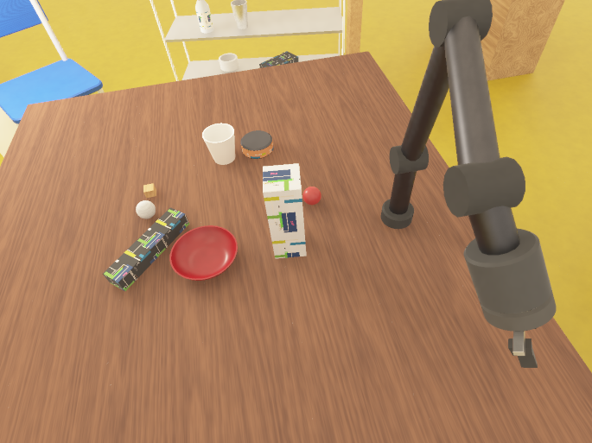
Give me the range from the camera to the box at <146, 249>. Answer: 802 mm
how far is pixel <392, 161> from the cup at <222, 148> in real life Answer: 445 mm
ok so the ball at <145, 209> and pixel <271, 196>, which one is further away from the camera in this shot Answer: The ball at <145, 209>
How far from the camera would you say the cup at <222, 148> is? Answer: 973 mm
